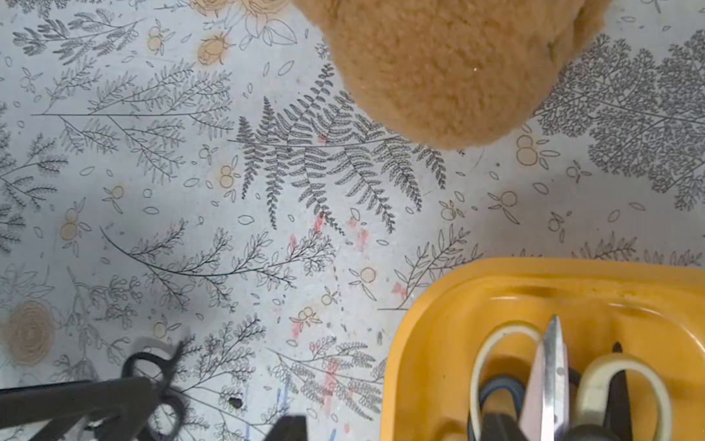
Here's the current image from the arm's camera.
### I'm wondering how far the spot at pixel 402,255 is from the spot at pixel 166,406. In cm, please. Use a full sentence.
A string stretched from the spot at pixel 166,406 to the spot at pixel 402,255 would measure 16.6 centimeters.

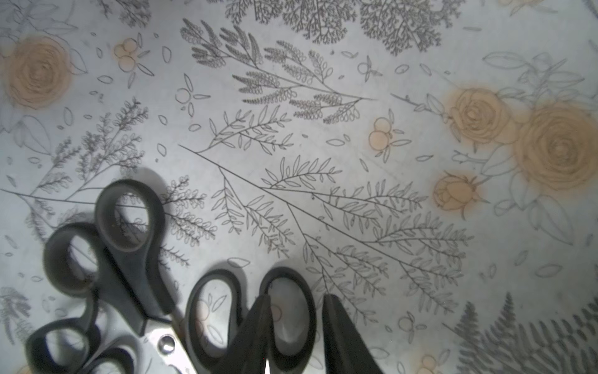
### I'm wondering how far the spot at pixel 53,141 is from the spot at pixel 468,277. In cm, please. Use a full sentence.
A string stretched from the spot at pixel 468,277 to the spot at pixel 53,141 would measure 23.0 centimeters.

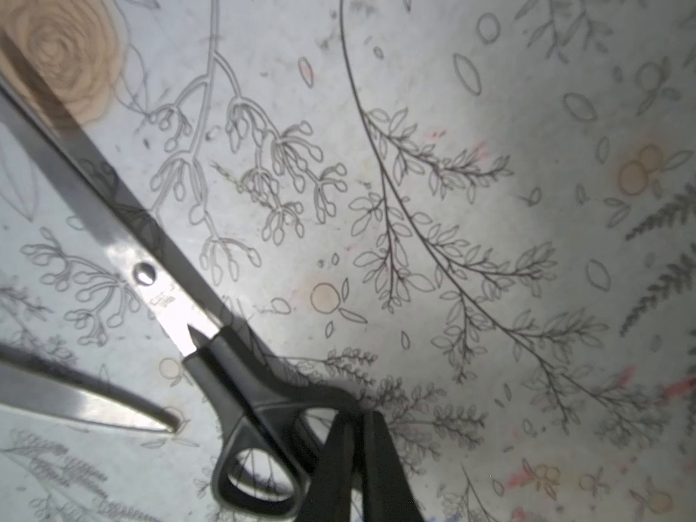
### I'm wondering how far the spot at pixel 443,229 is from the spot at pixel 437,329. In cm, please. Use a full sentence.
A string stretched from the spot at pixel 437,329 to the spot at pixel 443,229 would measure 2.9 centimeters.

